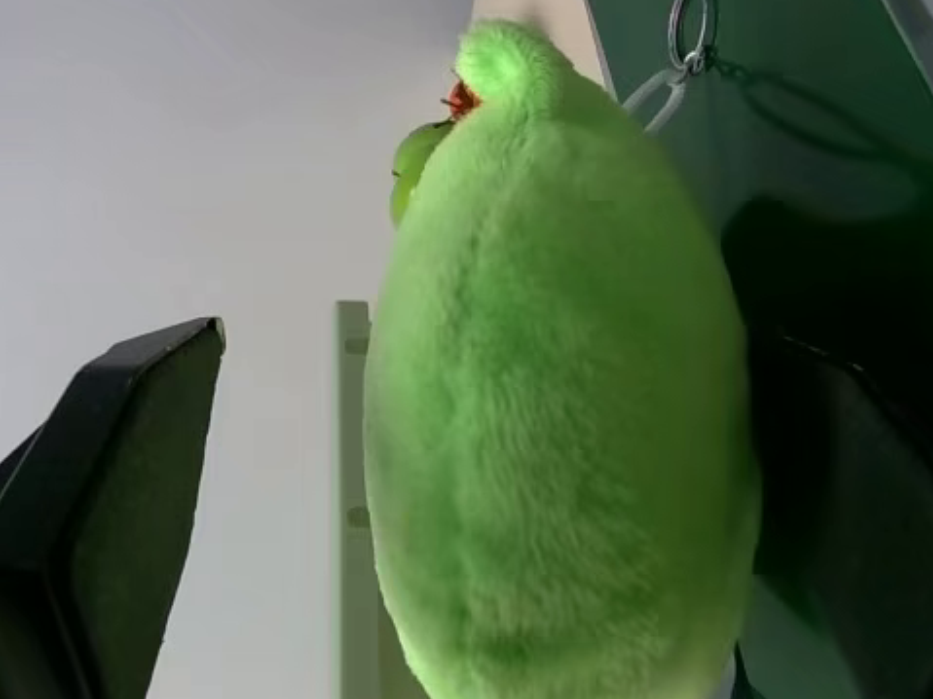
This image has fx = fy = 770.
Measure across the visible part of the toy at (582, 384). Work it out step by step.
Physical size: about 4.2 cm
Edges: (366, 390), (744, 381)
Size in the image = sqrt((744 - 366)^2 + (390 - 381)^2) = 378 px
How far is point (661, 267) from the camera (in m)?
0.081
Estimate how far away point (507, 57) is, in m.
0.098
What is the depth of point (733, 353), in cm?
8.6
